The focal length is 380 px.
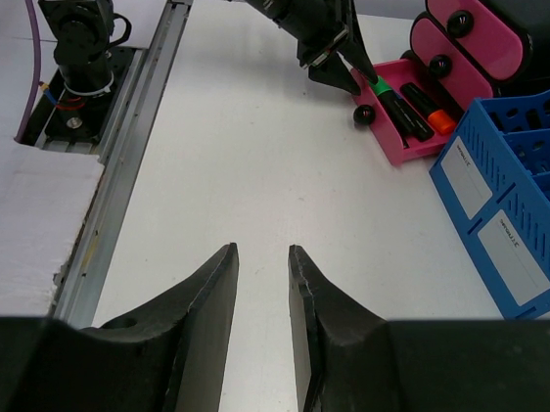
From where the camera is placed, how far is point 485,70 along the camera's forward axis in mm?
440

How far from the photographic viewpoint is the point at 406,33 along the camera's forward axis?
2.322 feet

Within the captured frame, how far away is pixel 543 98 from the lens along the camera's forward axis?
42.5 centimetres

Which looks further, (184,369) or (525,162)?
(525,162)

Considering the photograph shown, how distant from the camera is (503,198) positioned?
0.382 meters

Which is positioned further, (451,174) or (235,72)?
(235,72)

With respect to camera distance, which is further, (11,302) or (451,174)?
(451,174)

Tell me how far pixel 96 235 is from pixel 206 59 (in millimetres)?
343

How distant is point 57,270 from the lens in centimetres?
39.5

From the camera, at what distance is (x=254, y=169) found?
0.495 m

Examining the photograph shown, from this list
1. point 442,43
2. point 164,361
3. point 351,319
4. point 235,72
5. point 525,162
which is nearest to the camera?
point 164,361

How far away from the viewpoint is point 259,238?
0.437 metres

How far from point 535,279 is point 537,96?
0.685ft

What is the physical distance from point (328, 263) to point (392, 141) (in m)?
0.197

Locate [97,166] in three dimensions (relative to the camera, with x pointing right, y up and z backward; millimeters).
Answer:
(-221, 49, -478)

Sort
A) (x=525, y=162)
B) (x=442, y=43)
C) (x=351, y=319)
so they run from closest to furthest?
(x=351, y=319) → (x=525, y=162) → (x=442, y=43)

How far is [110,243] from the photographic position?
0.425 meters

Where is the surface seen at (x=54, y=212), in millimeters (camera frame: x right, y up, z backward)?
(-250, -8, -434)

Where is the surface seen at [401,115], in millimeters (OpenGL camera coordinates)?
(173, 123, -522)

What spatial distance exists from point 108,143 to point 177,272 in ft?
0.705

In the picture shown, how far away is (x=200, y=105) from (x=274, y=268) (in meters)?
0.278

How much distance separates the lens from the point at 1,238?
41.1cm

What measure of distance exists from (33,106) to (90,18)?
171mm
